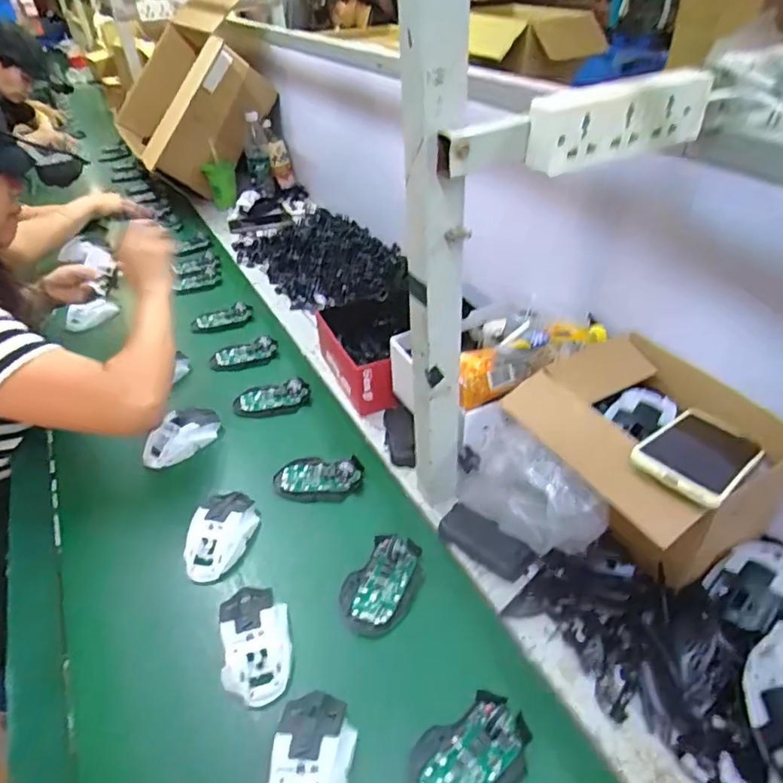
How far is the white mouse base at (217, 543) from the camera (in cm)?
66.6
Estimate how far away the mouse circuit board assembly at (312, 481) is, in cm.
73.5
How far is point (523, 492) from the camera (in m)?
0.57
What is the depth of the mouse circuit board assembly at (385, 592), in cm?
60.6
